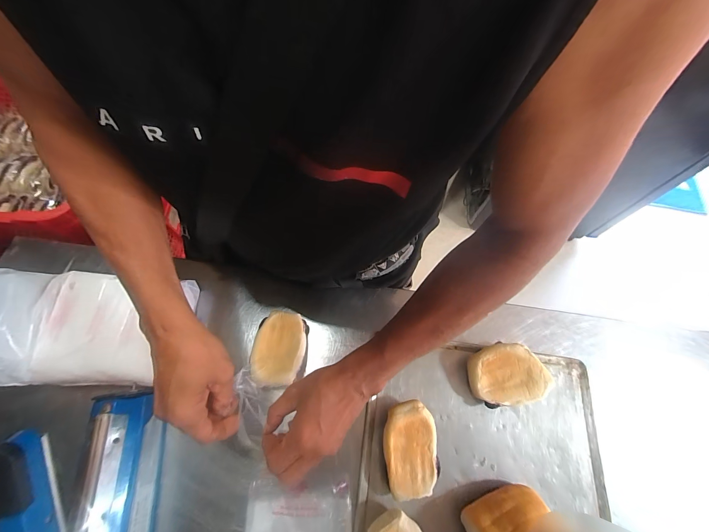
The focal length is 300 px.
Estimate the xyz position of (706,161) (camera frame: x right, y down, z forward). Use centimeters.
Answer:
(108.6, -32.3, 93.4)

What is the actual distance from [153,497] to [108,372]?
0.170 m

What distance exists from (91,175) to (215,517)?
1.391 feet

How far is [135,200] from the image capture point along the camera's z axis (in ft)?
0.943

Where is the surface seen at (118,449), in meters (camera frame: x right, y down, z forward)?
(-0.274, 0.213, 0.351)

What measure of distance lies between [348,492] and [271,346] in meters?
0.218

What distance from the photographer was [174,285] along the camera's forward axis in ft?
0.984

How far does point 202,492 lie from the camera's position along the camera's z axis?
40.0 cm

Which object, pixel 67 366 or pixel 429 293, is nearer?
pixel 429 293

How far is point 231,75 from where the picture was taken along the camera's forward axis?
0.550 feet

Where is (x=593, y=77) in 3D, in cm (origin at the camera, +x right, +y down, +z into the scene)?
(12.1, -9.5, 15.3)

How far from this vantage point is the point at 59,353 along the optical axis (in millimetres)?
405

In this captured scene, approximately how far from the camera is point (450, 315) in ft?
1.014

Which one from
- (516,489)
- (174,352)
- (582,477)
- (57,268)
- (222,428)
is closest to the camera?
(174,352)

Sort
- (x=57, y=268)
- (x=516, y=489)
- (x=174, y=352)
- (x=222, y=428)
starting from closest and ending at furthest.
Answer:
(x=174, y=352), (x=222, y=428), (x=516, y=489), (x=57, y=268)

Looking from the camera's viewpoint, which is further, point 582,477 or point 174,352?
point 582,477

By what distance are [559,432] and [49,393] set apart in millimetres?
738

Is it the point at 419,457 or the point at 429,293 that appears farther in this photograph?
the point at 419,457

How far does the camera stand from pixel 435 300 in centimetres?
31.8

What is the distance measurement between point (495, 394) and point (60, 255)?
2.426 ft

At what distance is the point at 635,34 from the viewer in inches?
5.22

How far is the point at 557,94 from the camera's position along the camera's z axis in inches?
6.52

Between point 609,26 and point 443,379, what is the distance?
43.2 cm
